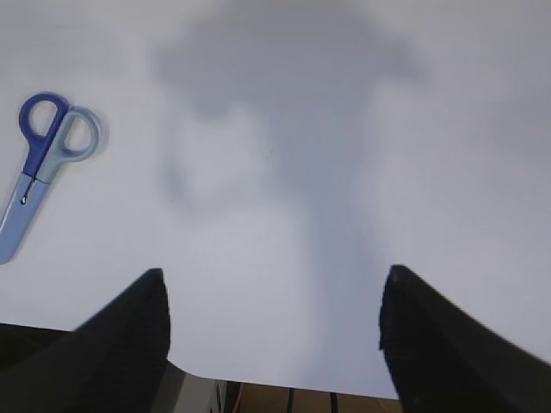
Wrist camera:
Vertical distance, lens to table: 29.5 cm.
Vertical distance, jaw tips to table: 18.0 cm.
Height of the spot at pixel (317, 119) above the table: 0.0 cm.
